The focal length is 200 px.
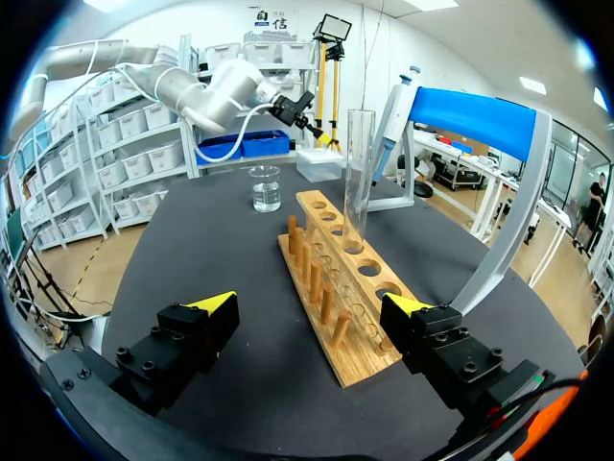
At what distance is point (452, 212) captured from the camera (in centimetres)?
202.0

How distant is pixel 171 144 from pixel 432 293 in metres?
2.016

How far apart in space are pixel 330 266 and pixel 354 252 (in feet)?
0.294

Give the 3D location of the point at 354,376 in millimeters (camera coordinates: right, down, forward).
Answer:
(40, 139, 144)

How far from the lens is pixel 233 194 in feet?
1.622

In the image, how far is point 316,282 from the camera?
0.196 meters

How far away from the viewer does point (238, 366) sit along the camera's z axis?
0.159m

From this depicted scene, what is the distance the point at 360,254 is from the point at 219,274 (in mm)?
204

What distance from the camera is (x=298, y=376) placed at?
0.156m

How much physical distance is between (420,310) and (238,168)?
2140mm

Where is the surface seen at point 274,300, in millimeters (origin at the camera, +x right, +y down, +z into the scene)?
(-45, 94, 237)

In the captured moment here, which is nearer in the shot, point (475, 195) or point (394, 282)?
point (394, 282)

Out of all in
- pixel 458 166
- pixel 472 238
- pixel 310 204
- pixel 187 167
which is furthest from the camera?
pixel 458 166

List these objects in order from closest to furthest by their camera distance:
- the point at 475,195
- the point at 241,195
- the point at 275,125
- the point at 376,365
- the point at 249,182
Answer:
the point at 376,365, the point at 241,195, the point at 249,182, the point at 275,125, the point at 475,195

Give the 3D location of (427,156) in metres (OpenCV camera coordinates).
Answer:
(1.874, -1.095, 2.747)

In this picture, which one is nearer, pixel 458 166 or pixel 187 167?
pixel 187 167

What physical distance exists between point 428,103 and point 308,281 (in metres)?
0.320

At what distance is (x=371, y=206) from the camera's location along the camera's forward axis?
42.0 cm

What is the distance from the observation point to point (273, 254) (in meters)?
0.309

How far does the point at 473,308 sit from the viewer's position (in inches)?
7.86

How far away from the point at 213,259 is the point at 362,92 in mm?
2654

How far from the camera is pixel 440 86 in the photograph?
2.351 m

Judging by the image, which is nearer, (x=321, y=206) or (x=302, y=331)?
(x=302, y=331)
